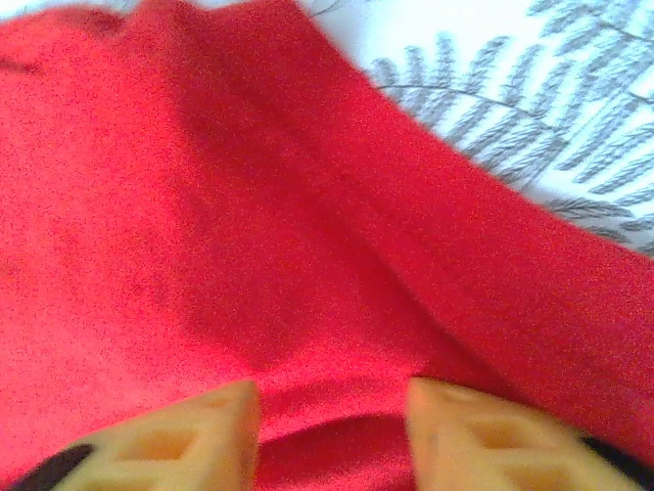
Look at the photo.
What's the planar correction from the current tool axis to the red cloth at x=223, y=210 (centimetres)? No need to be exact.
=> left by 3 cm, up by 4 cm
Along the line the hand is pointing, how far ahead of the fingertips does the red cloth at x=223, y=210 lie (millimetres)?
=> about 23 mm
